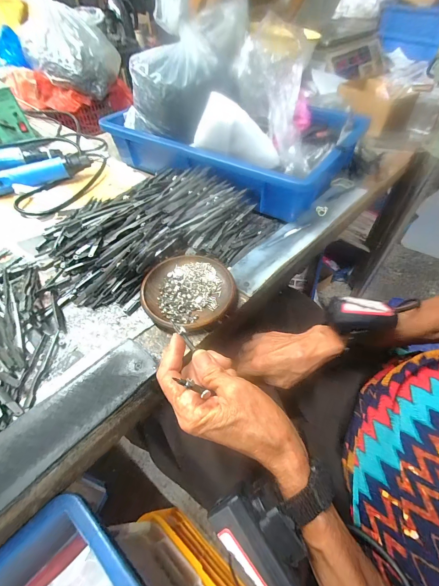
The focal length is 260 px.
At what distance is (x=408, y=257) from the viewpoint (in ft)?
4.271

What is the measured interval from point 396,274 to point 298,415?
1.187m

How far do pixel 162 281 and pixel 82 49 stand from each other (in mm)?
786

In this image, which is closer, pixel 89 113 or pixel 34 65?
pixel 34 65

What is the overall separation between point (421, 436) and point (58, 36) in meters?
1.083

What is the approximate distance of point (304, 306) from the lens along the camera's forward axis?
1.349 ft

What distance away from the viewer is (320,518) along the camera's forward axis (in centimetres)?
15.6

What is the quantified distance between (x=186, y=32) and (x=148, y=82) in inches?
3.97

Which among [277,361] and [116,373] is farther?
[277,361]

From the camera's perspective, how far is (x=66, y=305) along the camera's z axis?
0.350 metres

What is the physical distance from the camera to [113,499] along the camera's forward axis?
25.47 inches

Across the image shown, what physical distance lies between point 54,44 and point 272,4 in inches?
30.08

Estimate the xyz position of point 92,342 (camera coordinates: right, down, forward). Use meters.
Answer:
(-0.145, 0.062, 0.311)

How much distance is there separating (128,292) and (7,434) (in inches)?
7.27

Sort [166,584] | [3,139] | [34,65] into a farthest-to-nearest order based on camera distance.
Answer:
[34,65], [3,139], [166,584]

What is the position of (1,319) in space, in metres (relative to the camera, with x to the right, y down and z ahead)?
(-0.255, 0.036, 0.325)

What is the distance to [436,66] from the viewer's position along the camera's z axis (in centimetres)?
45.8

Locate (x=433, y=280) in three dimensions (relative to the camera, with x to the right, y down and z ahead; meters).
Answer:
(0.996, -0.044, 1.173)

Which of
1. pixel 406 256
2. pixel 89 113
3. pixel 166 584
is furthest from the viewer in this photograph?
pixel 406 256

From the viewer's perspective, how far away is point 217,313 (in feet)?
1.028

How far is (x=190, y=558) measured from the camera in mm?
435

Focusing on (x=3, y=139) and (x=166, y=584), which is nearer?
(x=166, y=584)

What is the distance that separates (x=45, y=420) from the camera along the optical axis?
0.240 m
